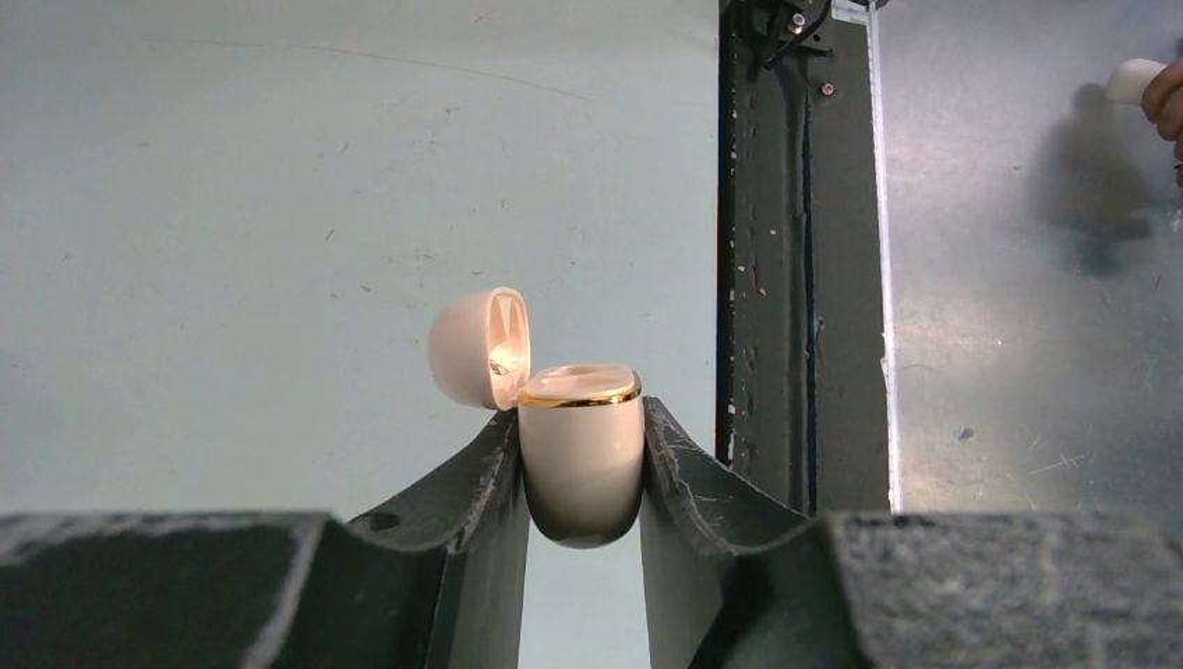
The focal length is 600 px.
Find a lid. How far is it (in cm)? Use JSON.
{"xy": [479, 342], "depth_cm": 10.6}
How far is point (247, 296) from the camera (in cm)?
32.6
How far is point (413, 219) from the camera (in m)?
0.359
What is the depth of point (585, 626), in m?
0.337
